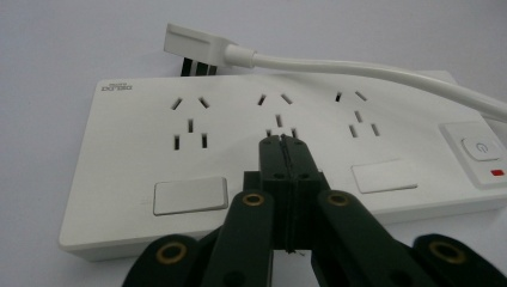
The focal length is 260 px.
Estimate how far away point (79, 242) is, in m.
0.10
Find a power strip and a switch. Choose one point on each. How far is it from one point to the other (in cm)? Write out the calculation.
Power strip: at (407, 150), depth ≈ 13.1 cm
Switch: at (194, 195), depth ≈ 10.7 cm
Difference in the image plane ≈ 10.4 cm
Depth difference = 13.1 − 10.7 = 2.4 cm
Total distance = √(difference in the image plane² + depth difference²) = √(10.4² + 2.4²) = 10.7 cm
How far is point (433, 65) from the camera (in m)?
0.21
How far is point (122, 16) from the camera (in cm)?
20.6
